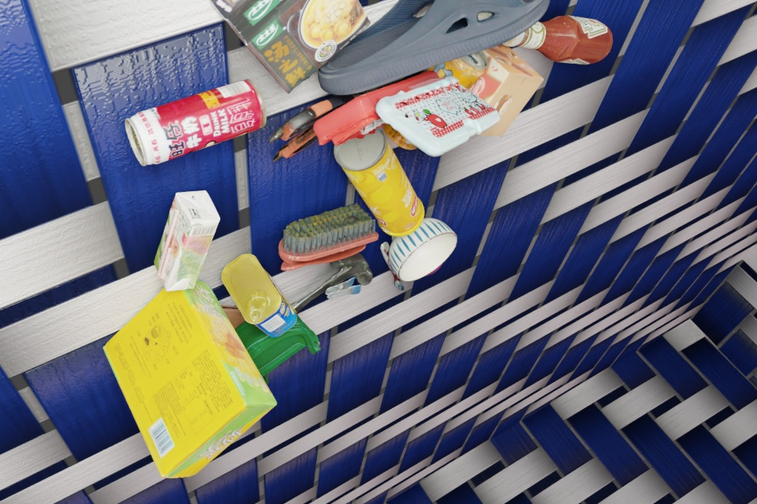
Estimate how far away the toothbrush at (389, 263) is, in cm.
125.6
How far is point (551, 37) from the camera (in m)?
0.927
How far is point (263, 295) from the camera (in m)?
0.978
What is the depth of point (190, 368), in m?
0.904
